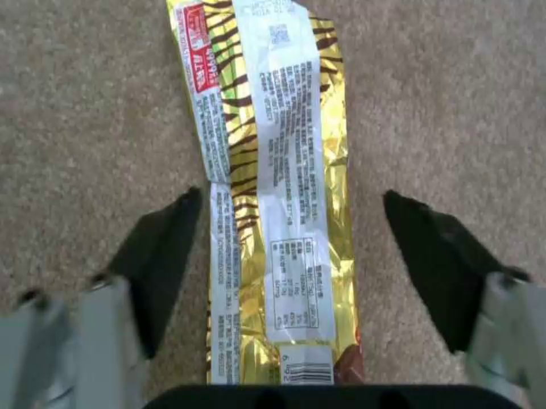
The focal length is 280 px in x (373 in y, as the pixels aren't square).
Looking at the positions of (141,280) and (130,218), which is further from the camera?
(130,218)

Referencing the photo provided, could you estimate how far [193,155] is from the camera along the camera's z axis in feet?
0.471

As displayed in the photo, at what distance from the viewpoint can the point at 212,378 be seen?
13.0 centimetres

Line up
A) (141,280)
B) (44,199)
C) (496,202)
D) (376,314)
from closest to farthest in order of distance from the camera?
(141,280)
(44,199)
(376,314)
(496,202)

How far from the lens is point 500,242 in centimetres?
19.4

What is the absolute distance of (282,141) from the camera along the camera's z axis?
135 millimetres

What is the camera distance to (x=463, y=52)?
0.207 meters

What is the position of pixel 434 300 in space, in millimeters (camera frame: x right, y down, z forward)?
(55, 25, 95)

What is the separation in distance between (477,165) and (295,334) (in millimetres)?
164

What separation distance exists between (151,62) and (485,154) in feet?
0.746

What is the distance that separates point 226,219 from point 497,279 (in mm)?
104

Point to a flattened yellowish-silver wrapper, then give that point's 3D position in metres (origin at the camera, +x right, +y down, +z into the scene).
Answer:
(273, 187), at (0.000, -0.006, 0.138)

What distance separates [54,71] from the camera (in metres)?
0.130

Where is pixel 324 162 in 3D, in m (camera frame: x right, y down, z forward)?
(0.026, -0.016, 0.140)

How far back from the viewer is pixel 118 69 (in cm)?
13.8

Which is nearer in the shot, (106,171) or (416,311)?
(106,171)

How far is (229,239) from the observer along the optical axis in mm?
136

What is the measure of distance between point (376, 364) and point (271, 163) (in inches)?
4.14
